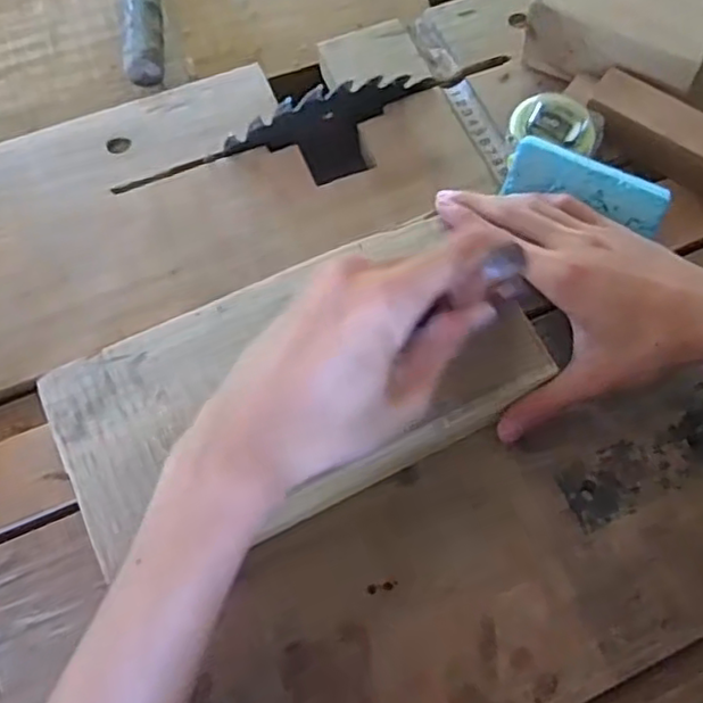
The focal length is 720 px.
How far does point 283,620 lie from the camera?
40.0cm

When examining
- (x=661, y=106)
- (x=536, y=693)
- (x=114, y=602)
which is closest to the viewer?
(x=114, y=602)

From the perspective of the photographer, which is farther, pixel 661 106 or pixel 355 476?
pixel 661 106

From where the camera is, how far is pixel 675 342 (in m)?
0.366

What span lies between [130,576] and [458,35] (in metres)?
0.454

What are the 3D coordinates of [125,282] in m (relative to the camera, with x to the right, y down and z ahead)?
(-0.147, -0.047, 0.495)

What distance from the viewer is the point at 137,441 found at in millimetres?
404

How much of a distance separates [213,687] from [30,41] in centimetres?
52.5

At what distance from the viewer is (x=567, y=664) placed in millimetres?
382

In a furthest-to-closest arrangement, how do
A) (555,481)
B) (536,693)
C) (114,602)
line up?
(555,481) > (536,693) > (114,602)

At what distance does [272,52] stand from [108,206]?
199mm

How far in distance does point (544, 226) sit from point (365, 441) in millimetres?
181

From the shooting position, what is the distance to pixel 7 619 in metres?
0.420

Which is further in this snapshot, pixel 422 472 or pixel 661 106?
pixel 661 106

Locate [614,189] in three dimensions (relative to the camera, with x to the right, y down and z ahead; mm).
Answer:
(163, -100, 423)

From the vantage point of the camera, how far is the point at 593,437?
16.61 inches

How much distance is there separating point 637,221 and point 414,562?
0.795 ft

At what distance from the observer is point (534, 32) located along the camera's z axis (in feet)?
1.637

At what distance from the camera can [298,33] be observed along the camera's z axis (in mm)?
608

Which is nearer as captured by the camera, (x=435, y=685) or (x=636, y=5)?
(x=435, y=685)

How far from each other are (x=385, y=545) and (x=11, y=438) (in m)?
0.231

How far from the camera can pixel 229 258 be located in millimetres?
492

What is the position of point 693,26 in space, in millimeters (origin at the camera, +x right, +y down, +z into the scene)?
(240, -228, 467)
